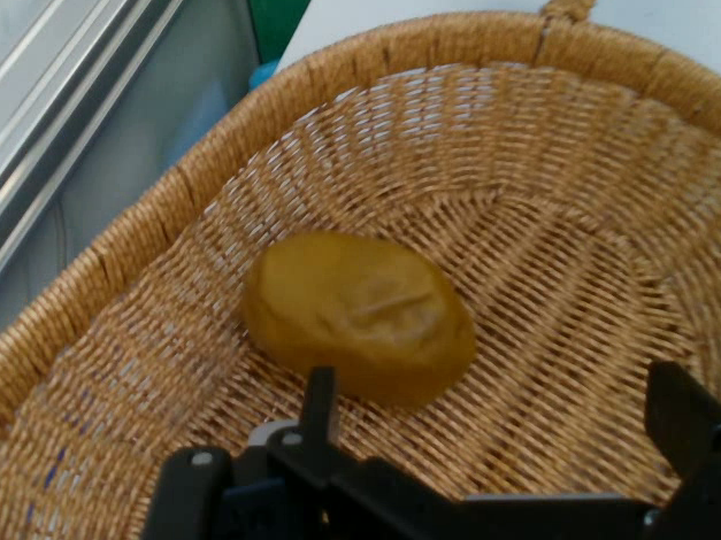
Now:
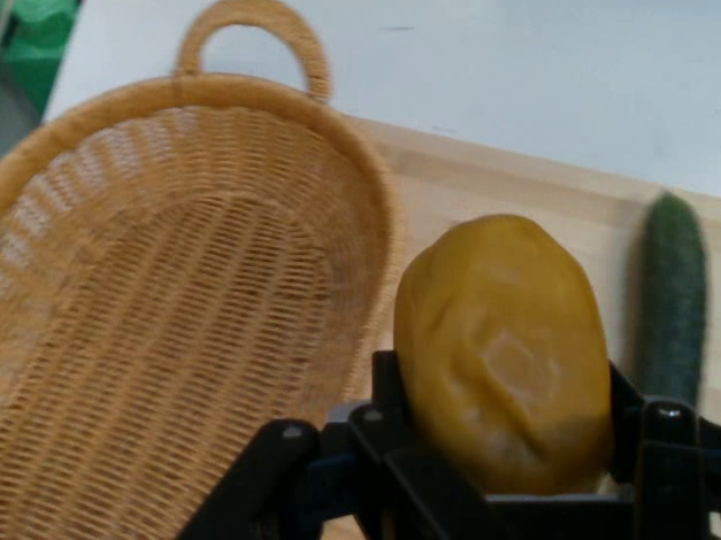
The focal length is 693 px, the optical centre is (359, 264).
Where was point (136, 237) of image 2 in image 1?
[408, 230]
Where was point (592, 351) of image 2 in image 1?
out of view
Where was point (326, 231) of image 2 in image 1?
[695, 307]
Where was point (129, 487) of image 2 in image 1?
out of view
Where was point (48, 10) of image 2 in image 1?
out of view
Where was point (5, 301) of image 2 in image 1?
[221, 274]
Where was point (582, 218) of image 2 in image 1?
out of view
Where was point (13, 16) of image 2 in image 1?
out of view
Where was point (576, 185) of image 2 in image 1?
out of view
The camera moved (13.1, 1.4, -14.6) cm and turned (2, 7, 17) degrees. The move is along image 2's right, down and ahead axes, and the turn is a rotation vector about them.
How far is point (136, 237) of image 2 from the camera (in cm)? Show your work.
Match in image 1: (408, 230)
Lens distortion: small
Without the rotation = (408, 230) rotated by (-2, -7, -17) degrees = (316, 254)
Parallax in x = 316 - 136 = 180 px
Pixels from centre = 316 - 359 = -43 px
Depth = (focal length * move right - pixels from centre * move ahead) / parallax = (693 * 13.1 - (-43) * (-14.6)) / 180 = (9078.3 - 627.8) / 180 = 8450.5 / 180 = 46.9 cm
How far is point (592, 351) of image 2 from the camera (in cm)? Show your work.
Match in image 1: out of view, so can't triangulate
Estimated depth: about 15.4 cm
